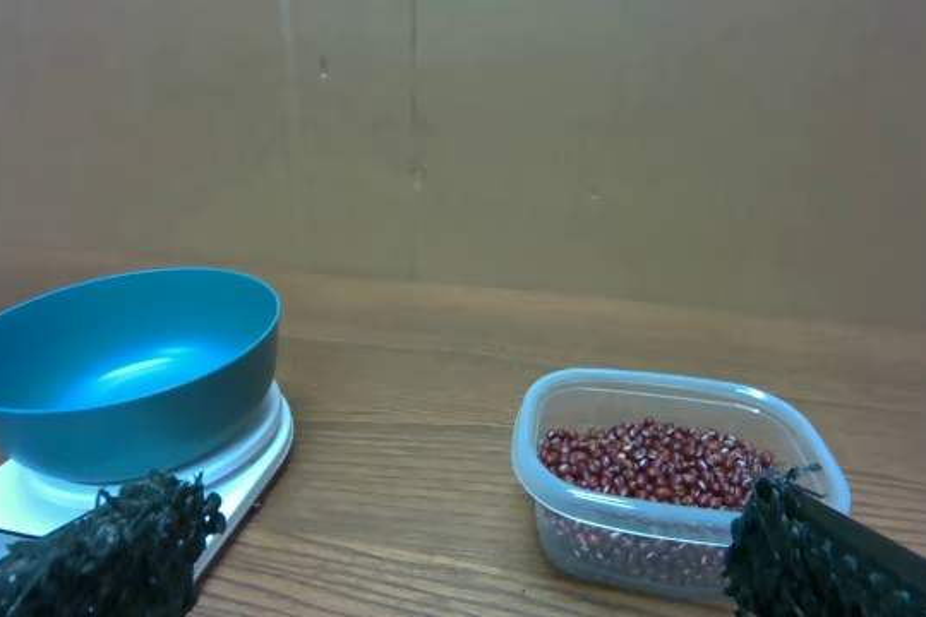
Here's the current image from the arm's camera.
Would cropping away the left half of the photo leave the part of the white scale @ [19, 504] in it?
A: no B: yes

A: no

Does hugging the right side of the frame give more or less clearance from the teal-blue bowl @ [110, 379] than hugging the left side?
A: more B: less

A: more

Starting from the centre of the picture, which direction leads away from the teal-blue bowl @ [110, 379], right or left?
A: right B: left

A: right

